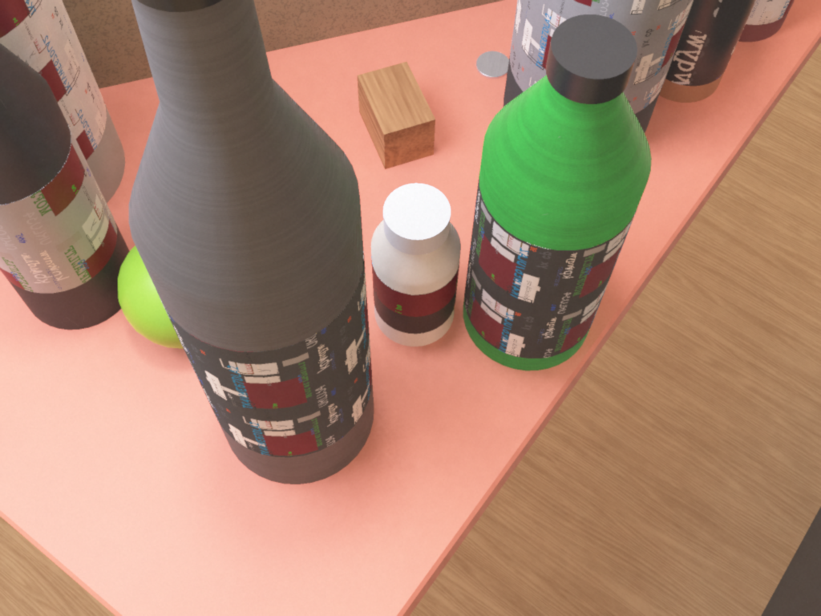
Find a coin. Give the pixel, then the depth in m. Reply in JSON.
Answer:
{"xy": [492, 64], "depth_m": 0.581}

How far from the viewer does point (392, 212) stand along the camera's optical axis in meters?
0.418

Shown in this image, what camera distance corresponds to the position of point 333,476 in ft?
1.505

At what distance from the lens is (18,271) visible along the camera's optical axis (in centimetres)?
44.2

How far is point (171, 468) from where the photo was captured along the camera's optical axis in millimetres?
460

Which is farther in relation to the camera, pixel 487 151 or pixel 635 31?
pixel 635 31

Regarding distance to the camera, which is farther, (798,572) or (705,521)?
(705,521)

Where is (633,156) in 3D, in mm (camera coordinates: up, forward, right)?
(58, 360, 86)

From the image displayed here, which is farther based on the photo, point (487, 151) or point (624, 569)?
point (624, 569)

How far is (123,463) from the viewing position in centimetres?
46.1

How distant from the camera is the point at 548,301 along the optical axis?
41.9cm

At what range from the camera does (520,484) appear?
1.278 metres

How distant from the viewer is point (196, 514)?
0.449m

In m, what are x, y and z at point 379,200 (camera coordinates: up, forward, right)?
(0.061, 0.535, -0.018)

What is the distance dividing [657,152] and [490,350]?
169 mm

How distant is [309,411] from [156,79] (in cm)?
17.1

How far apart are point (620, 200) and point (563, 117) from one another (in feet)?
0.145

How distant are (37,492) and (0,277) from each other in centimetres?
12.7
